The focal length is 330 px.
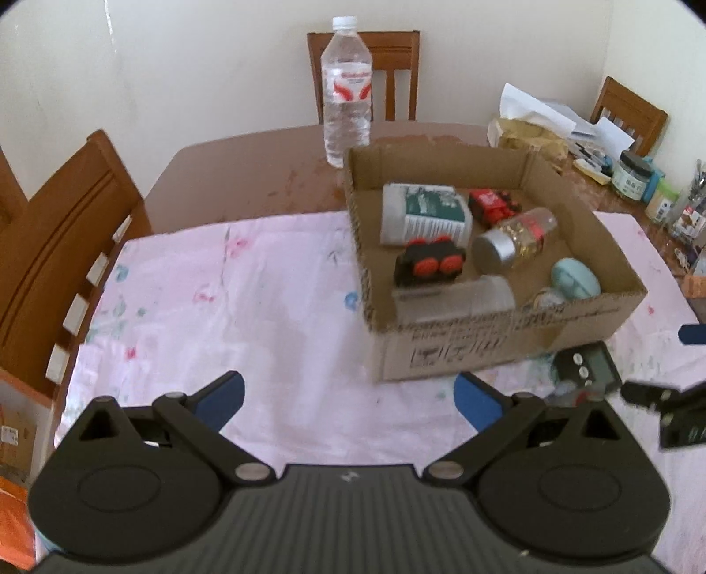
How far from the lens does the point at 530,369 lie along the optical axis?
246mm

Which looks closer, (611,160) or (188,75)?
(611,160)

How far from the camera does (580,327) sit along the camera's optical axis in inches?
8.59

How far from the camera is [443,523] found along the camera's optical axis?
1.74 inches

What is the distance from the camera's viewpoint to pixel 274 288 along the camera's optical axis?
0.308 meters

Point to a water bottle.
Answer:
(347, 88)

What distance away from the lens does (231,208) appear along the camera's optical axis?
40.2 cm

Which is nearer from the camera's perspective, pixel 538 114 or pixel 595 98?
pixel 538 114

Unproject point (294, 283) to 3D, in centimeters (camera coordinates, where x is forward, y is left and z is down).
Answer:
(31.0, 5.2, -1.3)

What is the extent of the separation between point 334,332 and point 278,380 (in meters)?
0.062

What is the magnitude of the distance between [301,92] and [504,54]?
2.708 feet

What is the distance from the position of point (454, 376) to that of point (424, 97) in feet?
3.970

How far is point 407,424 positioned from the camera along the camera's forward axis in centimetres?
22.6

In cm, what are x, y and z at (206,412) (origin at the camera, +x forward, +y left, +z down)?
(10.2, 5.0, 4.0)

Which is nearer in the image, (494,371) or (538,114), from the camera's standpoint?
(494,371)

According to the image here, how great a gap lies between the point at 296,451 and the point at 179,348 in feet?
0.470

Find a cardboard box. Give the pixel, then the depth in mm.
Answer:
(499, 349), 222 mm

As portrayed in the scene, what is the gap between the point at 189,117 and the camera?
104.0 cm

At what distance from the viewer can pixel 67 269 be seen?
0.334 metres

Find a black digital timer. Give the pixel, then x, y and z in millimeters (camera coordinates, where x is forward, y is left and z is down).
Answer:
(585,369), at (231, -209, 64)
